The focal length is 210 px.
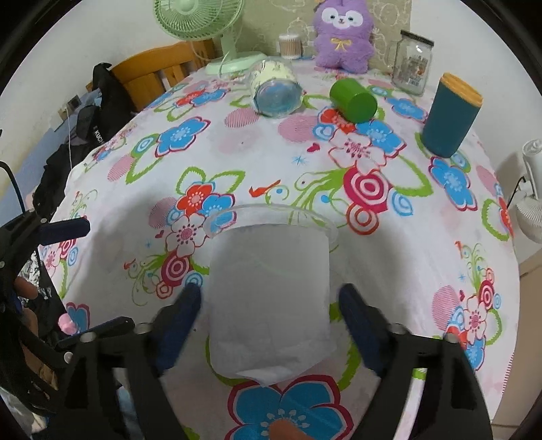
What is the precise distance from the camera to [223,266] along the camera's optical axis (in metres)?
0.089

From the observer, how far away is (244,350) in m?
0.073

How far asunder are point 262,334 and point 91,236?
0.251 meters

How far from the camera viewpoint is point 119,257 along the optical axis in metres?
0.170

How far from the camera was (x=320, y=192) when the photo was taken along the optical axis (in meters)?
0.178

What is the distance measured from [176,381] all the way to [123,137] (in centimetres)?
40.6

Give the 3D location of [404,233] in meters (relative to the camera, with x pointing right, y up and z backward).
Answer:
(0.114, -0.002, -0.149)

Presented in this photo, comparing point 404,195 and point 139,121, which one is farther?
point 139,121

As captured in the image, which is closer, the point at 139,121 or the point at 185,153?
the point at 185,153

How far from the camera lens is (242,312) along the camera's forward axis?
79 millimetres

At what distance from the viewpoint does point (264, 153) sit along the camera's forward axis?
21.2cm

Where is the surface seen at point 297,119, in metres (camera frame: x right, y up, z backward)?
(0.036, 0.143, -0.240)

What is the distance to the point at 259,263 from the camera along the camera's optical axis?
84mm

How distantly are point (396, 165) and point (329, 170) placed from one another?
79 millimetres

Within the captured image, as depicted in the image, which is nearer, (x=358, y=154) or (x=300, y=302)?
(x=300, y=302)

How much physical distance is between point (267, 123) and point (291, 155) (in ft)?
0.244

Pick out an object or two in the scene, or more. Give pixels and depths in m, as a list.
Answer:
- flowered tablecloth [237,162]: 0.209 m

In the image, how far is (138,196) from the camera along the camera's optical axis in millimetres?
208
